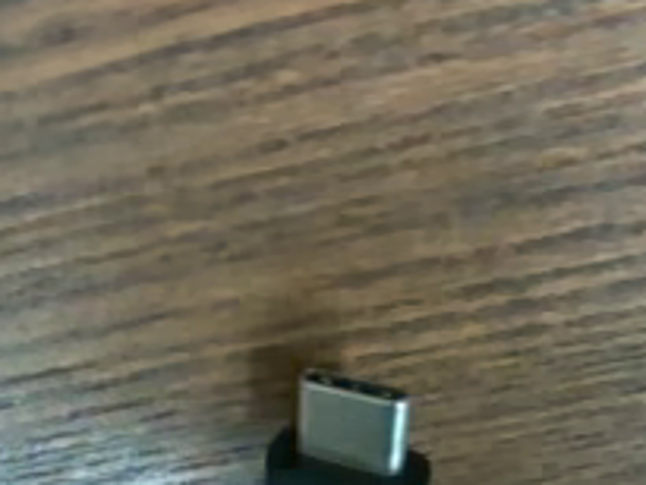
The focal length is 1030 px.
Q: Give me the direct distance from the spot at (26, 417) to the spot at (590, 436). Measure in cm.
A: approx. 4 centimetres
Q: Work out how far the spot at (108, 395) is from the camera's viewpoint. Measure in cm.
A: approx. 8 centimetres
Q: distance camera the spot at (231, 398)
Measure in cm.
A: approx. 8 centimetres
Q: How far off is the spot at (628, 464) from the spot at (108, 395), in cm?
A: approx. 4 centimetres
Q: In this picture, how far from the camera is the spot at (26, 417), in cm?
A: approx. 8 centimetres
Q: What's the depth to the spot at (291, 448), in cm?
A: approx. 8 centimetres
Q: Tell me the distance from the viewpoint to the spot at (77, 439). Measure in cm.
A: approx. 8 centimetres
